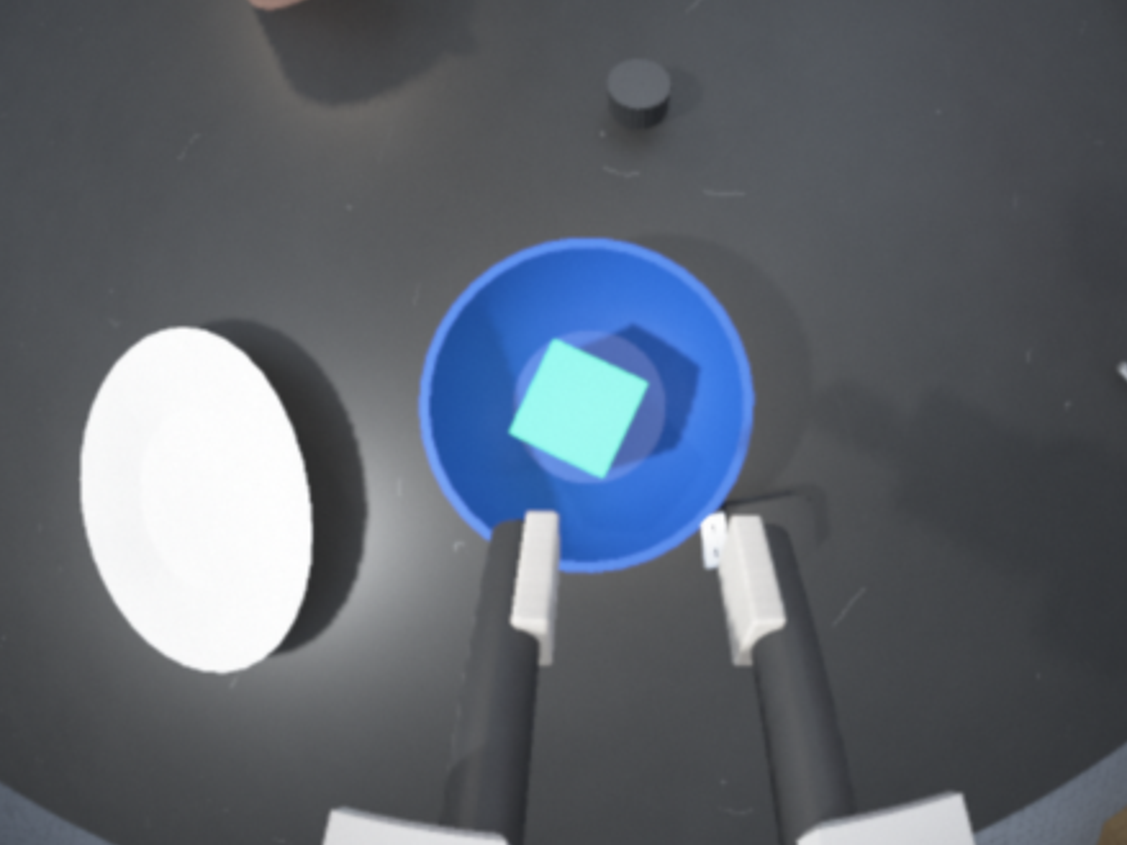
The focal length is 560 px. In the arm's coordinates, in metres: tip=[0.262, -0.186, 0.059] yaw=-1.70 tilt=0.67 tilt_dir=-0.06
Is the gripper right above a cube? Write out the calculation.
Cube: at (578, 407)
Where the gripper would land if lowered straight down: (634, 492)
Gap right in the image ~ -0.018 m
Gap up in the image ~ 0.027 m
Image right, in the arm's axes = (cos(yaw), sin(yaw)) = (cos(-1.70), sin(-1.70)) = (-0.129, -0.992)
Image up, in the arm's axes = (-sin(yaw), cos(yaw)) = (0.992, -0.129)
Move = gap right * image right + gap up * image up = -0.018 * (-0.129, -0.992) + 0.027 * (0.992, -0.129) = (0.029, 0.014) m
Goal = tip + move = (0.262, -0.186) + (0.029, 0.014) = (0.291, -0.172) m
Length of the move = sqrt(0.029**2 + 0.014**2) = 0.032 m
Lined up (within 0.02 m)? 0.032 >= 0.02, so no
